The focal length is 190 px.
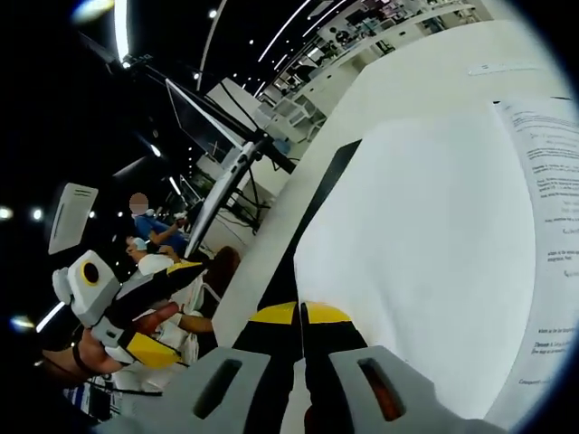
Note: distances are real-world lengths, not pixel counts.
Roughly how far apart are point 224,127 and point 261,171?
5.069ft

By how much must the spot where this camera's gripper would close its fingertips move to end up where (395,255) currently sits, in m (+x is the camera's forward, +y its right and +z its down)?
(0.012, 0.075, -0.034)

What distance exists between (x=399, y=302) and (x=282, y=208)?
307 mm

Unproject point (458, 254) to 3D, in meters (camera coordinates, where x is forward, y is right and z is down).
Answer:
(0.097, 0.113, 0.023)

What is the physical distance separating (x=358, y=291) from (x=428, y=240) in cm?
6.9

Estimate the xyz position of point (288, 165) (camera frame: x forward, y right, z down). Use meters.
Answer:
(0.553, -0.026, -0.168)

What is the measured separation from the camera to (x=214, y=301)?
1129 millimetres

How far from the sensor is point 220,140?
36.5cm

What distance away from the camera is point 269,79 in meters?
4.294

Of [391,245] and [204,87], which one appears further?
[204,87]

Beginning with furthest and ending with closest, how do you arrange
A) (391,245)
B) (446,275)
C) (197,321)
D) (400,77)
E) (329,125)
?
(197,321) > (329,125) > (400,77) > (391,245) > (446,275)

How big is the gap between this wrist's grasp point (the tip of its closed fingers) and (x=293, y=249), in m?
0.149

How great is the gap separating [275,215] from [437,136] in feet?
1.076

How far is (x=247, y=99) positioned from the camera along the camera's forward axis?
3771 millimetres

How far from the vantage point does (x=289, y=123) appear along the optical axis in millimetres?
3035

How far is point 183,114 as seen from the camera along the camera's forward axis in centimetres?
36.5

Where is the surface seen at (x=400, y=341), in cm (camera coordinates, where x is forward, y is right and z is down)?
(9.9, 7.2, 8.3)

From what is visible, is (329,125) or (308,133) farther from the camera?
(308,133)

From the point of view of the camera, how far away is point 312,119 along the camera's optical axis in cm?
289.1

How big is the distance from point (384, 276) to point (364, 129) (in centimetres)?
28.1

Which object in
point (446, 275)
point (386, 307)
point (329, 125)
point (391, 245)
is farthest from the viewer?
point (329, 125)

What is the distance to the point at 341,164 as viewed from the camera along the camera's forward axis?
0.303 meters

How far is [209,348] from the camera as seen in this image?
0.601 meters

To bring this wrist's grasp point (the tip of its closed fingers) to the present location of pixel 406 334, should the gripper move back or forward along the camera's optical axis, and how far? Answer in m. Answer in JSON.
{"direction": "back", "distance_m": 0.027}

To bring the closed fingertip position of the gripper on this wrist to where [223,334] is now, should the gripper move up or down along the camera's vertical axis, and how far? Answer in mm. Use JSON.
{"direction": "down", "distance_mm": 151}

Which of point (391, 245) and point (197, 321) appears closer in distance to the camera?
point (391, 245)

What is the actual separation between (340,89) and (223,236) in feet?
7.216
